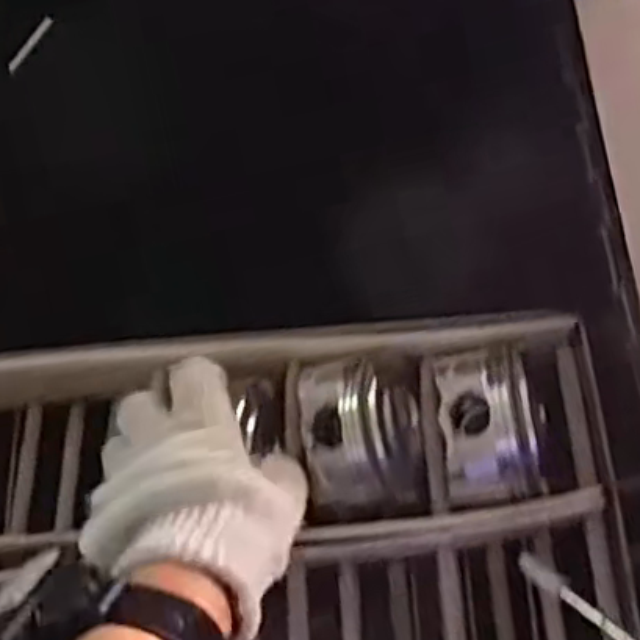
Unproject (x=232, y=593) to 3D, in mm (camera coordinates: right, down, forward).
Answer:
(-38, 119, 398)

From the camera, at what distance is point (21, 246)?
1349mm

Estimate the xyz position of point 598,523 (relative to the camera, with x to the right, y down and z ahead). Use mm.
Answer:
(150, 109, 498)

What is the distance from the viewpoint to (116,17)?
92.1 centimetres

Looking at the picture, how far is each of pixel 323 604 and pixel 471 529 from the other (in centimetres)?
10.6

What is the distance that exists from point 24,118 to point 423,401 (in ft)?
3.25

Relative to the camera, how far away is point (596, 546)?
49.6cm

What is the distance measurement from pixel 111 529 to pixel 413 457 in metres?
0.17

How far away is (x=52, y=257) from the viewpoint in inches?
54.54

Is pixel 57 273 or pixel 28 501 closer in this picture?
pixel 28 501

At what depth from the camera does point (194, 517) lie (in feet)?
1.37

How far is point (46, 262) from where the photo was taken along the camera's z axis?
1.38 m

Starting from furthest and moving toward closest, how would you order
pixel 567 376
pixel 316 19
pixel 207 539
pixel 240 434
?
pixel 316 19, pixel 567 376, pixel 240 434, pixel 207 539

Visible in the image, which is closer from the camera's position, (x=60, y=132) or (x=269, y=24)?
(x=269, y=24)

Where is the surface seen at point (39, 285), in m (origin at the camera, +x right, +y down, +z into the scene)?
(-0.426, -0.052, 1.368)

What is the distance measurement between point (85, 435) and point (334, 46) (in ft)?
1.67

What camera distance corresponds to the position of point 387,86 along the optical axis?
2.981 ft

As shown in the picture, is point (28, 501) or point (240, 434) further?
point (28, 501)

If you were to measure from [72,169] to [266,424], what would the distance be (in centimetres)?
95.9

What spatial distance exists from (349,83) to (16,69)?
1.983 feet

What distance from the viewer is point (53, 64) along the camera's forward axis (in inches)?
51.82

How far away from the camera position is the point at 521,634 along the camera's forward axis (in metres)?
0.52

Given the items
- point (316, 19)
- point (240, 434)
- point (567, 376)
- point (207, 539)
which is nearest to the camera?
point (207, 539)
